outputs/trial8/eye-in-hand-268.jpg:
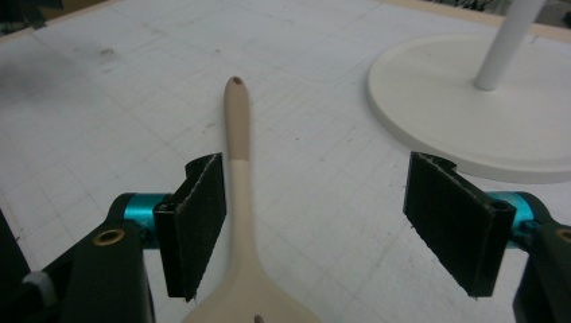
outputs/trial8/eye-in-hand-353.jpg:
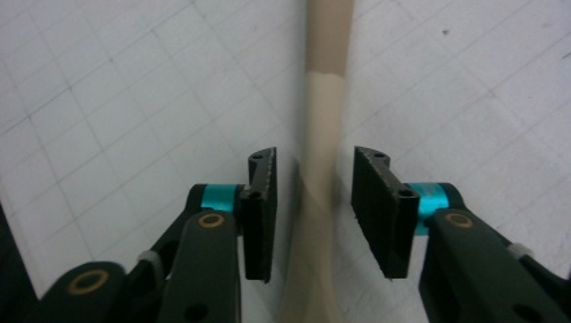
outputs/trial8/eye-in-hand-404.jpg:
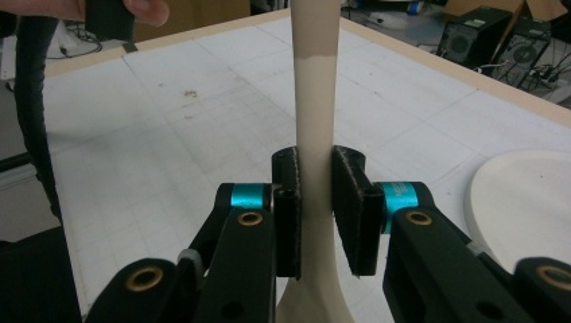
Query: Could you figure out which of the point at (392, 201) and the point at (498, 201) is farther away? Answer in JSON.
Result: {"answer": "point at (498, 201)"}
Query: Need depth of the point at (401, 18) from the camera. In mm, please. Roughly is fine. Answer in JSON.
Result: {"answer_mm": 2496}
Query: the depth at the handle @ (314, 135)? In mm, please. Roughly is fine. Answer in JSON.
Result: {"answer_mm": 97}
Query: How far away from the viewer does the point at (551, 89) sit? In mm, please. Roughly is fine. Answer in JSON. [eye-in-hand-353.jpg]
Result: {"answer_mm": 105}
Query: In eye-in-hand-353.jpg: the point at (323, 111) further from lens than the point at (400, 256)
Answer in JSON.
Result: {"answer": true}
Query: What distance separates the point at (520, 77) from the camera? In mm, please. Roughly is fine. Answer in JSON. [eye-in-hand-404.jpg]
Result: {"answer_mm": 1436}
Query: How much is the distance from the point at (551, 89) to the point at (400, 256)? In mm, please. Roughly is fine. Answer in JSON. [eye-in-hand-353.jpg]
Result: {"answer_mm": 91}
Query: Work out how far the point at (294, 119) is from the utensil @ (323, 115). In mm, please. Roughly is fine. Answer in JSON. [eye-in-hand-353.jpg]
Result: {"answer_mm": 12}
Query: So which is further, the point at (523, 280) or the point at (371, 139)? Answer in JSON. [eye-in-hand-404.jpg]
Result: {"answer": "point at (371, 139)"}
